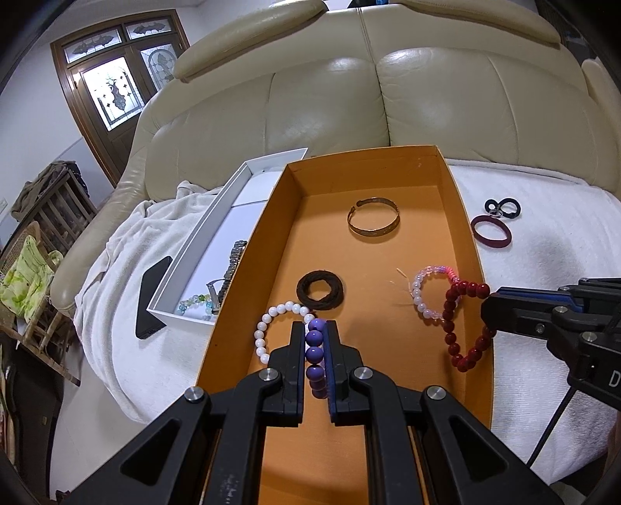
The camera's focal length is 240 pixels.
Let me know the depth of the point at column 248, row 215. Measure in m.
Approximately 0.356 metres.
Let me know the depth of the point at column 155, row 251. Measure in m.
Approximately 0.380 metres.
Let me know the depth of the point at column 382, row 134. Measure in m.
Approximately 0.390 metres.
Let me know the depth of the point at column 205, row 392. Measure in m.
Approximately 0.067 metres.
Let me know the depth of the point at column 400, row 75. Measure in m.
Approximately 0.327 metres.
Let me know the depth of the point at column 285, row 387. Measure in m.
Approximately 0.076 metres.
